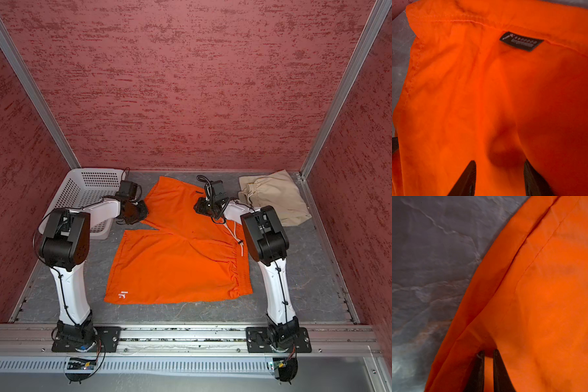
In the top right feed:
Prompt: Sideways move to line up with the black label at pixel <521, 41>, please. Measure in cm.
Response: right by 2.2 cm

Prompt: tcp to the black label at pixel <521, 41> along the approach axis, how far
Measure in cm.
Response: approximately 5.5 cm

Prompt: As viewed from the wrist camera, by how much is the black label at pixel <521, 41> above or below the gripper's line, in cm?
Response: up by 8.5 cm

